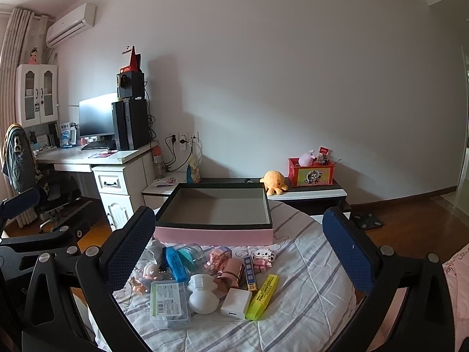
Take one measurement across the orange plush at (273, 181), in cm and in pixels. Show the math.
Physical size ≈ 17.5 cm
Opposite edges: (267, 172), (281, 193)
Size in pixels = sqrt((281 - 267)^2 + (193 - 172)^2) = 25 px
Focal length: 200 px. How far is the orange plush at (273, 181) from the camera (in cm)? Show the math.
Distance = focal length * physical size / size in pixels = 200 * 17.5 / 25 = 140.0 cm
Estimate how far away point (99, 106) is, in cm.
141.0
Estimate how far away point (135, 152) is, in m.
1.251
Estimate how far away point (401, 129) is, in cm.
142.4
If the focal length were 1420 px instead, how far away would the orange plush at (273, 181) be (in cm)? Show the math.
Distance = focal length * physical size / size in pixels = 1420 * 17.5 / 25 = 994.0 cm
